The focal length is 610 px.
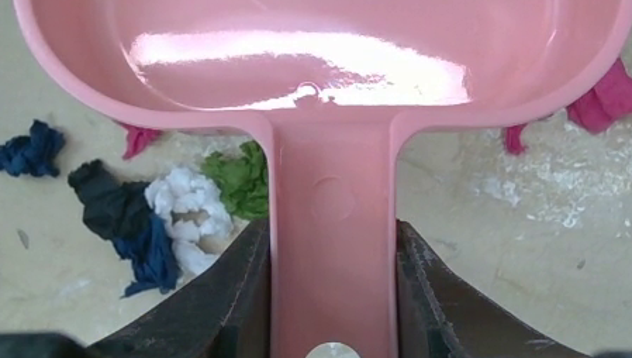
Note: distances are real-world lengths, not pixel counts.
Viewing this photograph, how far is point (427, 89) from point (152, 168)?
27.8 centimetres

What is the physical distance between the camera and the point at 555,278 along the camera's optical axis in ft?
1.087

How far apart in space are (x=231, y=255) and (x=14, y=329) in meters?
0.358

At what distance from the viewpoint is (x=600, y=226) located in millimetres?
327

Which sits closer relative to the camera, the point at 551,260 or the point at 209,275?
the point at 209,275

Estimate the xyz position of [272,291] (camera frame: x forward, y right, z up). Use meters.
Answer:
(0.119, -0.008, -0.021)

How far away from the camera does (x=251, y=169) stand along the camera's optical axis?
14.32 inches

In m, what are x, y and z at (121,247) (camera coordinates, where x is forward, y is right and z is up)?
(0.375, -0.117, -0.041)

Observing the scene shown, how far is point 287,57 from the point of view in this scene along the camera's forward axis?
0.154 meters

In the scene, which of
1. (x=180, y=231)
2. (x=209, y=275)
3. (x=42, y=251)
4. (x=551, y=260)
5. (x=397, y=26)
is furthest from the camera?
(x=42, y=251)

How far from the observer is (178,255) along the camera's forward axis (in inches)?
14.90

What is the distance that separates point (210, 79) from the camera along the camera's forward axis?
155mm

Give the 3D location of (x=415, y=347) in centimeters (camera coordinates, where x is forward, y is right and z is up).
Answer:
(9.6, 1.6, -2.6)

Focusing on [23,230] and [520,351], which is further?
[23,230]

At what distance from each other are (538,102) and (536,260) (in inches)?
9.30

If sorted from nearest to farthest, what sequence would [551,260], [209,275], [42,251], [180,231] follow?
[209,275] → [551,260] → [180,231] → [42,251]

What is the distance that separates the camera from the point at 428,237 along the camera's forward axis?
1.150 feet

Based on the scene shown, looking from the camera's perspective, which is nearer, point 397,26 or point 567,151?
point 397,26

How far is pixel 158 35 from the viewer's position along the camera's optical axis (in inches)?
6.11

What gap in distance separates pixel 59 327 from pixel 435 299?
0.369m

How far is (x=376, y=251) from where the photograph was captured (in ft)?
0.398

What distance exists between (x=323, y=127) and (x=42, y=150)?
1.077 feet

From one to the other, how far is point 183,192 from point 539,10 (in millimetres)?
274
